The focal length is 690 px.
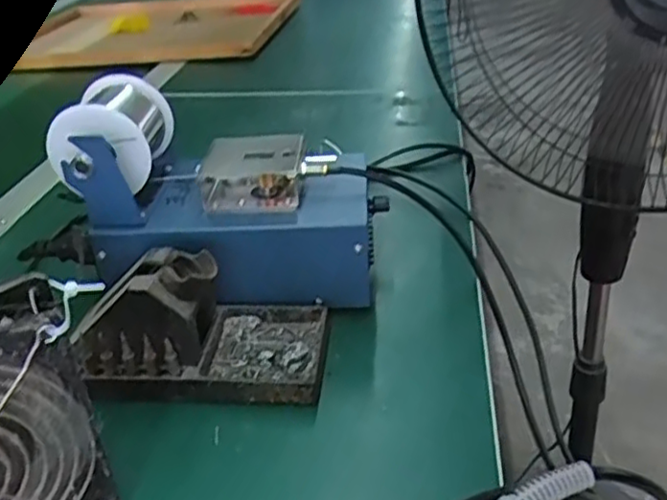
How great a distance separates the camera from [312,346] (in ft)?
1.395

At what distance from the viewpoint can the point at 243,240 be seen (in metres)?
0.436

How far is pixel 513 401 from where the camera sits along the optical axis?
1.472m

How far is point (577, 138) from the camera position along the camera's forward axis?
2.277 ft

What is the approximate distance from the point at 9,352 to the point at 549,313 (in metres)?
1.605

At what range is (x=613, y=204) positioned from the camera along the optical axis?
0.657 metres

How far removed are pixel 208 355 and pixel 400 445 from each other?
12.6 cm

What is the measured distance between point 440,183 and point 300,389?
288mm

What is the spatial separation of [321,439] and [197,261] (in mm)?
125

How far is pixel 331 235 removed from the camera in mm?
432

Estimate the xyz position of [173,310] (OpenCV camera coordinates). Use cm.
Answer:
(-8.9, 3.4, 38.5)

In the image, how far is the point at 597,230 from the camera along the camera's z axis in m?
0.714

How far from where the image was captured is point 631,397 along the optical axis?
1.425 m

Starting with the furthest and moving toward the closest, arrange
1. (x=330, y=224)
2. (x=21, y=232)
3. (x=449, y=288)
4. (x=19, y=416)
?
(x=21, y=232), (x=449, y=288), (x=330, y=224), (x=19, y=416)

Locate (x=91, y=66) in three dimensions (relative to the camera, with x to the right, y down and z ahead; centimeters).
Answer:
(-39.8, -30.2, 113.4)

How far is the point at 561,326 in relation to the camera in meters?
1.696

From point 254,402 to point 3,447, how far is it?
14.1 cm

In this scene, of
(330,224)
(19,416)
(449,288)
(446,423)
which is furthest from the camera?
(449,288)

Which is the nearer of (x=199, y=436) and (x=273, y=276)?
(x=199, y=436)

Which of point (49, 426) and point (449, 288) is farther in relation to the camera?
point (449, 288)

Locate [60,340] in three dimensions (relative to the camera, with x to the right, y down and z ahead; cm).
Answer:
(-11.2, 3.7, 28.2)

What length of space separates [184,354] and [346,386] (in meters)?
0.096

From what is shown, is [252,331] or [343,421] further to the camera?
[252,331]
